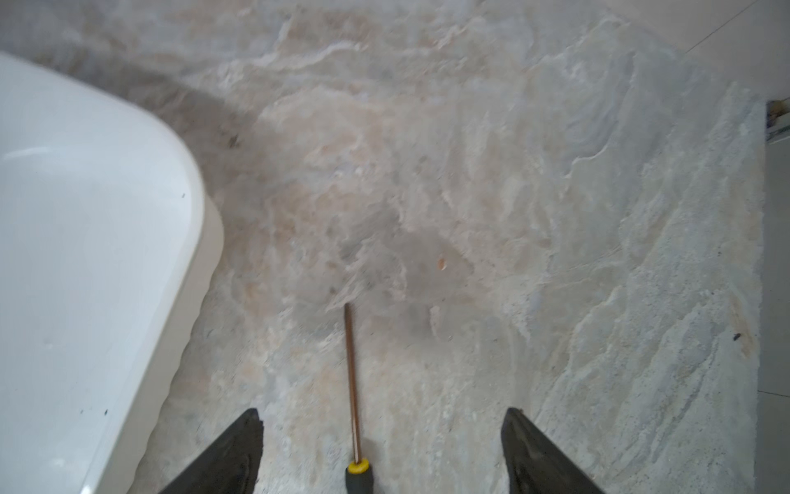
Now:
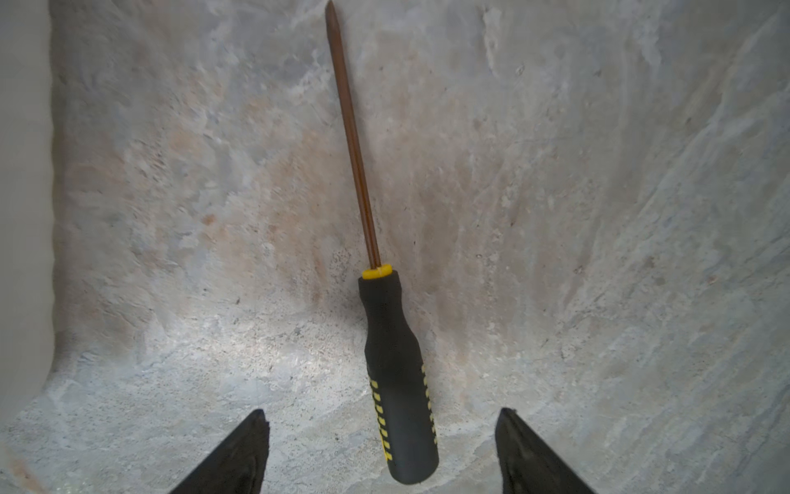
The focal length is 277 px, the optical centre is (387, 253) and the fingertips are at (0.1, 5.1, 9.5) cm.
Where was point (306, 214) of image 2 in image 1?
[315, 418]
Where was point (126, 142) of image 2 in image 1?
[215, 369]
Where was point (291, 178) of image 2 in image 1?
[310, 394]
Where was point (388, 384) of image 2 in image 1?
out of view
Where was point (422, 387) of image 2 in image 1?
out of view
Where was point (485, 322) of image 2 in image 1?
out of view
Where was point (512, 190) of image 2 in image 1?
[449, 407]
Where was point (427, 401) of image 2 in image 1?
out of view
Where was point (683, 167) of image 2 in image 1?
[555, 396]
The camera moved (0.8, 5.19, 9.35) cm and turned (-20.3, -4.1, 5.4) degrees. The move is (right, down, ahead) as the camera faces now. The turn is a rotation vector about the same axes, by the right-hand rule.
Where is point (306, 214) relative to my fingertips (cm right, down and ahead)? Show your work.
In image 1: (315, 418)
Lens distortion: small, but non-square pixels can throw off triangulation
Depth by eye ≈ 12.1 cm
Right of the camera = (x − centre x) × depth / focal length = (306 − 387) × 12.1 / 277 = -3.5 cm
Down from the camera = (y − centre y) × depth / focal length = (214 − 253) × 12.1 / 277 = -1.7 cm
From the fingertips = (right, down, depth) − fingertips = (-3.5, -1.7, 12.1) − (0.1, 5.1, 9.5) = (-3.6, -6.8, 2.6) cm
Between the fingers? no
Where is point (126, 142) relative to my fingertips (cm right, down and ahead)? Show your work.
In image 1: (215, 369)
Lens distortion: small
Without the rotation = (215, 369) rotated by (20.3, 4.1, -5.4) degrees = (260, 275)
Parallax in x = 260 − 126 = 134 px
Pixels from centre = 260 − 387 = -127 px
Depth = (focal length × move right − pixels from centre × move ahead) / parallax = (277 × 0.8 − (-127) × 9.35) / 134 = (221.6 − (-1187.45)) / 134 = 1409.05 / 134 = 10.5 cm
Right of the camera ≈ -9.9 cm
Down from the camera ≈ -4.0 cm
From the fingertips = (right, down, depth) − fingertips = (-9.9, -4.0, 10.5) − (0.1, 5.1, 9.5) = (-10.0, -9.1, 1.0) cm
Between the fingers? no
